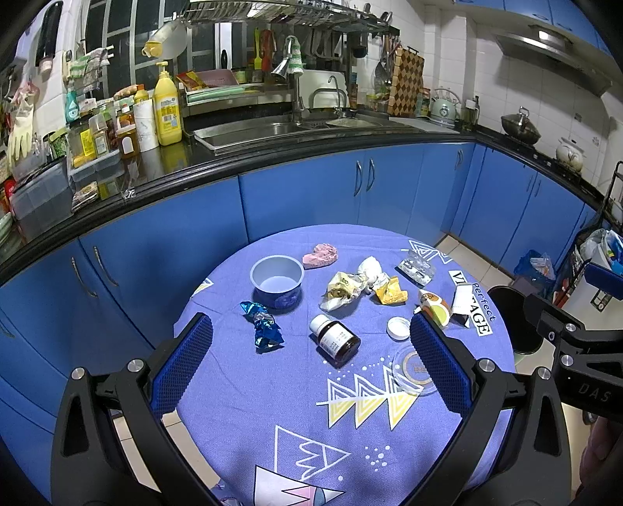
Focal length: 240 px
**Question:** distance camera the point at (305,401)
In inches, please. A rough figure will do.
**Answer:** 10 in

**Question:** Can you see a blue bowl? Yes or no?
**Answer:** Yes

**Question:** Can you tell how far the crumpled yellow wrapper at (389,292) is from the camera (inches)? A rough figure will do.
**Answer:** 15 in

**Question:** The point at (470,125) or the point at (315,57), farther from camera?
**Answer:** The point at (470,125)

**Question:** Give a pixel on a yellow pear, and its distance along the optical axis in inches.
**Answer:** I can't spot any yellow pear.

